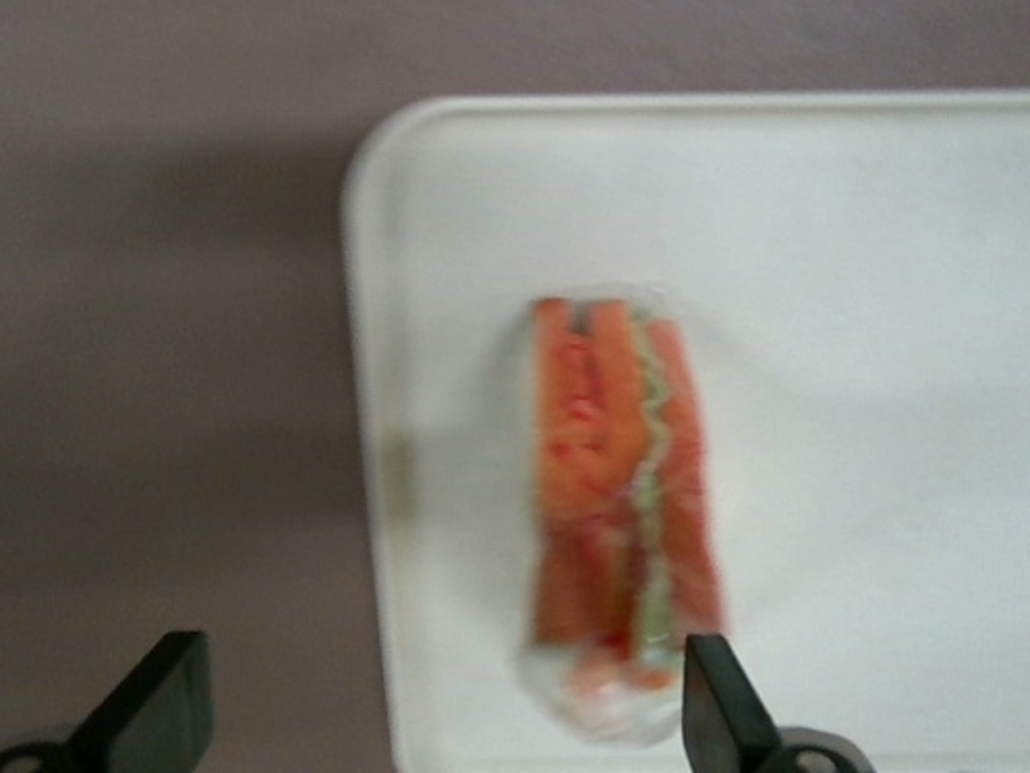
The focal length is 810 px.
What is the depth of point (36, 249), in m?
0.249
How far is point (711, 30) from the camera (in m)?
0.226
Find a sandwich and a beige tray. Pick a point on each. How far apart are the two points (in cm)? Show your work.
Sandwich: pixel (624, 492), depth ≈ 19.5 cm
Beige tray: pixel (923, 293), depth ≈ 25.2 cm
Gap in the image plane ≈ 11.6 cm
Depth gap = 25.2 − 19.5 = 5.7 cm
Total distance = √(gap in the image plane² + depth gap²) = √(11.6² + 5.7²) = 12.9 cm
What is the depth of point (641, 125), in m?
0.234
